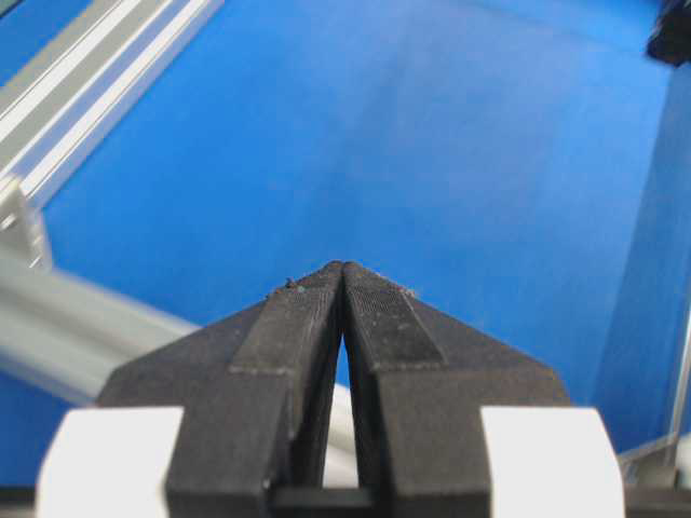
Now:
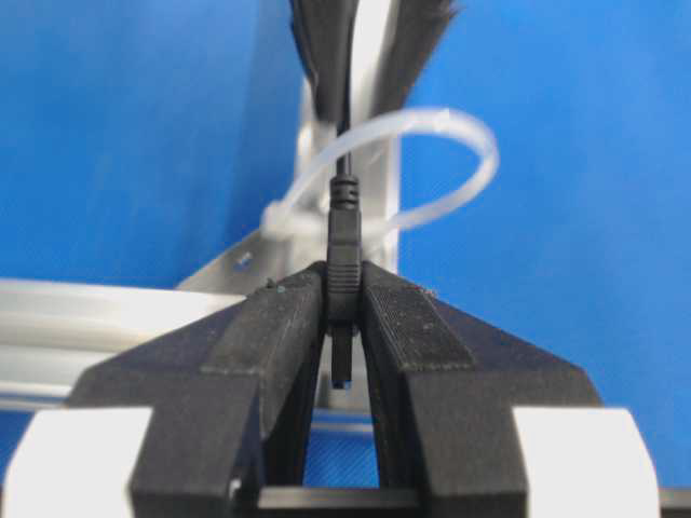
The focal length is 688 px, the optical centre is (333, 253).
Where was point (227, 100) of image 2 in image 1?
[596, 297]
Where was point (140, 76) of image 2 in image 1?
[518, 249]
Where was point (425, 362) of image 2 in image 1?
on the gripper
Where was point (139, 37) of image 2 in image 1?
[520, 212]
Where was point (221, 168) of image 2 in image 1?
[585, 363]
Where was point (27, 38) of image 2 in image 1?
[420, 185]
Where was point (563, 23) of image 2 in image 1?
out of view
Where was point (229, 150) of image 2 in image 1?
[594, 347]
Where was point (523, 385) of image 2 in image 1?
on the gripper
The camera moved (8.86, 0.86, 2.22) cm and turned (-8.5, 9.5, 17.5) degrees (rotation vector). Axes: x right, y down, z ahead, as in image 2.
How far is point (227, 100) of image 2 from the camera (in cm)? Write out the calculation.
In image 1: (596, 297)
Lens distortion: small
Without the rotation = (596, 297) rotated by (8.5, -9.5, -17.5) degrees = (461, 135)
Shift in x = 461 − 227 = 234 px
Pixels from centre = 461 − 333 = 128 px
Depth = (focal length × move right − pixels from centre × move ahead) / shift = (688 × 8.86 − 128 × 2.22) / 234 = (6095.68 − 284.16) / 234 = 5811.52 / 234 = 24.8 cm
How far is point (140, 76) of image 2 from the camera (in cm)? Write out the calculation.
In image 1: (518, 249)
Lens distortion: small
Without the rotation = (518, 249) rotated by (8.5, -9.5, -17.5) degrees = (378, 111)
Shift in x = 378 − 140 = 238 px
Pixels from centre = 378 − 333 = 45 px
Depth = (focal length × move right − pixels from centre × move ahead) / shift = (688 × 8.86 − 45 × 2.22) / 238 = (6095.68 − 99.9) / 238 = 5995.78 / 238 = 25.2 cm
